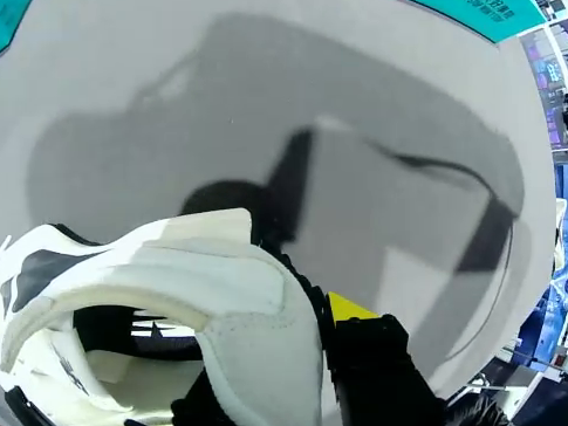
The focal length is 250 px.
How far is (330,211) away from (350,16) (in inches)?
7.76

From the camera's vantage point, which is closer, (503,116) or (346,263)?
(346,263)

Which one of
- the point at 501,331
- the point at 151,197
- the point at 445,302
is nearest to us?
the point at 151,197

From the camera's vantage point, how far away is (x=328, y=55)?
0.181 m

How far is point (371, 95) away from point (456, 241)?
182mm

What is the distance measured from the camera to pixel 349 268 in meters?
0.194

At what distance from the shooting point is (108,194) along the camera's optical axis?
14.7 centimetres

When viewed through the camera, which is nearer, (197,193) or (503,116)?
(197,193)

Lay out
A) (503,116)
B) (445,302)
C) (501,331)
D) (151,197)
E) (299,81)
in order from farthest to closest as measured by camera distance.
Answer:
(501,331)
(503,116)
(445,302)
(299,81)
(151,197)

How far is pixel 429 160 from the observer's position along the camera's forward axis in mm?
211

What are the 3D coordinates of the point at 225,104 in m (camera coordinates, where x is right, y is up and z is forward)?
(-0.044, 0.078, 0.165)

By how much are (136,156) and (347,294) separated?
195 mm

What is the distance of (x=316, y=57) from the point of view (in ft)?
0.587

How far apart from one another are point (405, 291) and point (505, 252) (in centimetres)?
22.3

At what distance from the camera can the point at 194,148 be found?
162 mm

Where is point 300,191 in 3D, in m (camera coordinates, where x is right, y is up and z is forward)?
(0.012, 0.016, 0.181)

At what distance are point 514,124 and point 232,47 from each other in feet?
1.473

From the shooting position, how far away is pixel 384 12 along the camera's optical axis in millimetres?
194

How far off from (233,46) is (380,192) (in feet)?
0.565

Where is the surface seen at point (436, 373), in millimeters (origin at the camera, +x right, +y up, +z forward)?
(197, -222, 235)

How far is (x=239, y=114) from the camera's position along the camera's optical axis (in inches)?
6.61

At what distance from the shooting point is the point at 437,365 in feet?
0.767

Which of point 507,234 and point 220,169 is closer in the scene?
point 220,169
